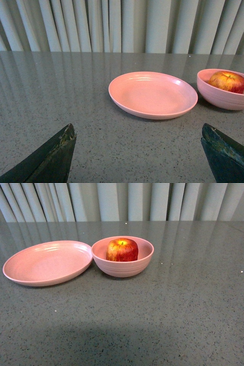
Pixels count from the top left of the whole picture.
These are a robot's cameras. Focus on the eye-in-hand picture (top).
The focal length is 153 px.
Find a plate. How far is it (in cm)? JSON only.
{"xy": [152, 93], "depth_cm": 36.7}
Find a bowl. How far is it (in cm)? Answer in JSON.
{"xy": [219, 97], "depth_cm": 29.0}
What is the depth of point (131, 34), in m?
0.670
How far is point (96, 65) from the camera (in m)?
0.557
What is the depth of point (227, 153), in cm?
7.6
